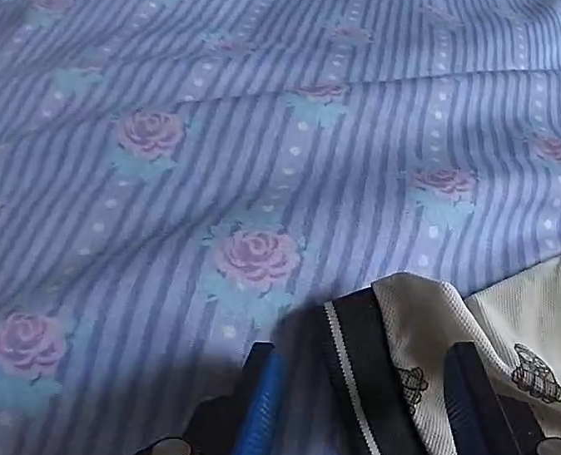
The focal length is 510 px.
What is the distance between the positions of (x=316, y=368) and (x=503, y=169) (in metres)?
0.11

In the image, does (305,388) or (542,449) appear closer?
(542,449)

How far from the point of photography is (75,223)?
5.97 inches

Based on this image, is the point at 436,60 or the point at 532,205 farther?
the point at 436,60

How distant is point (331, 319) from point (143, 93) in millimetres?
121

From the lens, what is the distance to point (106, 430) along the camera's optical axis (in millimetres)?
114

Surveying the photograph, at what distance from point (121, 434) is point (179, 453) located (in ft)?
0.14

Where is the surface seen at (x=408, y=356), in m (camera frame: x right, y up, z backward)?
(0.033, -0.034, -0.129)

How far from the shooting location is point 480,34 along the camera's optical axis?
27.1cm

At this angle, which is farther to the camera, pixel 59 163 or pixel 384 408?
pixel 59 163

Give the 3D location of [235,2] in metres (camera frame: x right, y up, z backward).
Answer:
(-0.027, 0.122, -0.259)

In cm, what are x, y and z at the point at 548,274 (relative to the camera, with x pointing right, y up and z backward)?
(9.0, -1.6, -15.6)

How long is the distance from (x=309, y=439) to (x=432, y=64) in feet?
0.63

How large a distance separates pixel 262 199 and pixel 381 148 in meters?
0.05

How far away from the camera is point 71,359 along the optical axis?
124mm

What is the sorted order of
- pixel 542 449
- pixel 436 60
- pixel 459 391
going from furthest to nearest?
pixel 436 60
pixel 459 391
pixel 542 449

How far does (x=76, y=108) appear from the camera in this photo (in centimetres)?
18.6

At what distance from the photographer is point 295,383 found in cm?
12.8

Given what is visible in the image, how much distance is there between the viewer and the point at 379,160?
179mm

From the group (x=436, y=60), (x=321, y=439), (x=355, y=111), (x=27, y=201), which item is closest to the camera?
(x=321, y=439)

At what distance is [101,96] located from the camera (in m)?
0.19

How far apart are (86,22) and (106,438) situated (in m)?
0.20

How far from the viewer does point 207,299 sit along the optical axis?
0.14 meters
